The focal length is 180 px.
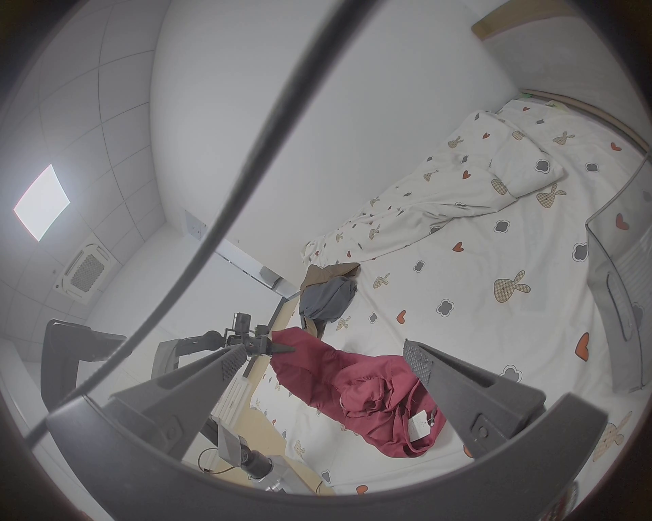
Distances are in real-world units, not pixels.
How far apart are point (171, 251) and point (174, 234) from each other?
376 millimetres

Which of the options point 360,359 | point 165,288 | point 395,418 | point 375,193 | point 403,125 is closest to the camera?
point 395,418

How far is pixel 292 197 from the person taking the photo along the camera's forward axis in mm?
1392

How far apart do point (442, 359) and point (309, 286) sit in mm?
854

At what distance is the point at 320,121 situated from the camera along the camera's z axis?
34.65 inches

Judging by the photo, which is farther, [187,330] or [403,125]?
[187,330]

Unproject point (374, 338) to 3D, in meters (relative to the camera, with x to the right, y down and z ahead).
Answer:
(0.155, 0.246, 0.530)

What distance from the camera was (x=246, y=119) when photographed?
0.96 metres

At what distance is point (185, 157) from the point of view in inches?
54.53

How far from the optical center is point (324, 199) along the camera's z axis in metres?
1.30

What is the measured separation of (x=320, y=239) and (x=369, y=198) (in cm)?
54.4

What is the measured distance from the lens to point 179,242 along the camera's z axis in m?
2.75

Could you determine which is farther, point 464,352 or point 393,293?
point 393,293

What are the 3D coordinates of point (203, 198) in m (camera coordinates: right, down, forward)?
(-1.469, -0.765, 1.782)

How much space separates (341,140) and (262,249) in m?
1.62

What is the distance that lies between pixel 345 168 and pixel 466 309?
1.05 metres

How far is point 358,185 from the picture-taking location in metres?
1.13

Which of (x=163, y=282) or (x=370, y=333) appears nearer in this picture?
(x=370, y=333)

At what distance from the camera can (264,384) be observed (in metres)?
0.97

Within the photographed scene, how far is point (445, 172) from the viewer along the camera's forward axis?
1.970 feet

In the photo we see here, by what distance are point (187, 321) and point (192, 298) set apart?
404 millimetres

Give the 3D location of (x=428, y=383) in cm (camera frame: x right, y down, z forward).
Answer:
(4.9, 5.8, 6.7)

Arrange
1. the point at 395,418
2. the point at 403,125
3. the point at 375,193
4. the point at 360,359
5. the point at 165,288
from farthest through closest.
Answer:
the point at 165,288, the point at 375,193, the point at 403,125, the point at 360,359, the point at 395,418
